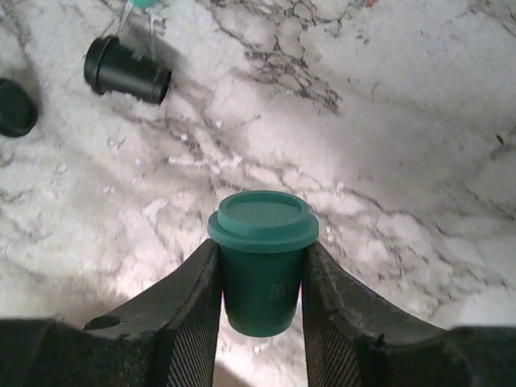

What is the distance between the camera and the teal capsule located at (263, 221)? Roughly 12.3 cm
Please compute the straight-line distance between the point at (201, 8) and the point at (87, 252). Roughly 17.3 cm
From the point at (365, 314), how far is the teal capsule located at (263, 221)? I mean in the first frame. Roughly 5.2 cm
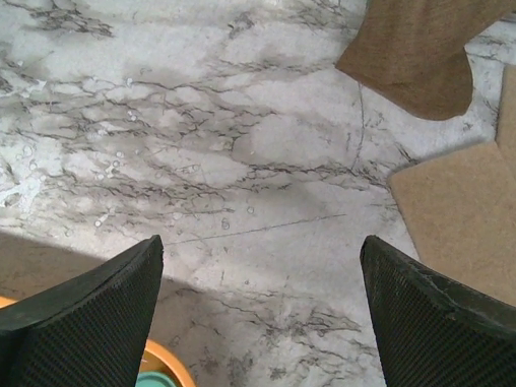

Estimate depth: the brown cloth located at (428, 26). Roughly 26.7 cm
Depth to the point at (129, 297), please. Roughly 11.4 cm
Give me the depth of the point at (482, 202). Roughly 31.2 cm
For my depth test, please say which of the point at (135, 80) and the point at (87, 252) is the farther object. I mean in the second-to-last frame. The point at (87, 252)
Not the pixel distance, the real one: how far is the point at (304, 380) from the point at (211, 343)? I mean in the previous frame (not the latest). Roughly 16.2 cm
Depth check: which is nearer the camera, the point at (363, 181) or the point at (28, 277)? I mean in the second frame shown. The point at (28, 277)
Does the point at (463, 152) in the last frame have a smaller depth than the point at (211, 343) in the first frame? No
